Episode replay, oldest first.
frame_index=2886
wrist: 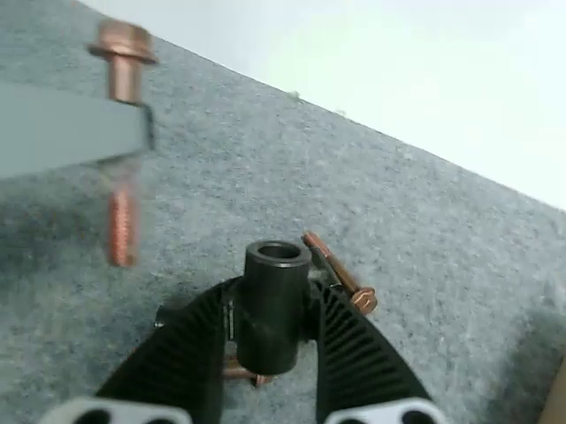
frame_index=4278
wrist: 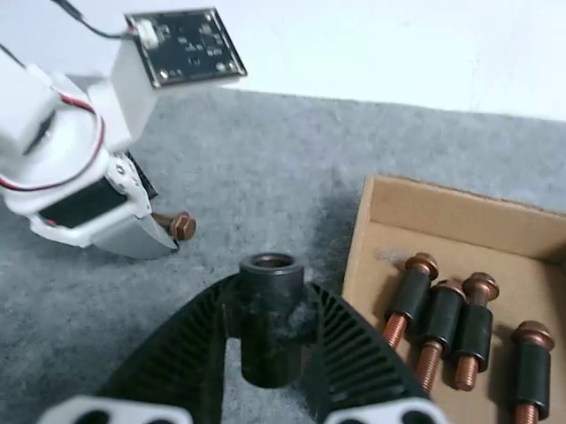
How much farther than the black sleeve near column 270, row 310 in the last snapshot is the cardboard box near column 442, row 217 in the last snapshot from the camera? Subtracting the depth of the black sleeve near column 270, row 310 in the last snapshot from that of the cardboard box near column 442, row 217 in the last snapshot gives 16.4 cm.
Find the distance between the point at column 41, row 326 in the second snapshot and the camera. The z-distance from the camera to the point at column 41, row 326 in the second snapshot is 20.5 cm.
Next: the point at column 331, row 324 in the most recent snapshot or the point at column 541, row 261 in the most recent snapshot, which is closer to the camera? Of the point at column 331, row 324 in the most recent snapshot and the point at column 541, row 261 in the most recent snapshot, the lower depth value goes to the point at column 331, row 324 in the most recent snapshot.
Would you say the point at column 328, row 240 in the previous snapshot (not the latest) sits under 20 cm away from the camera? No.
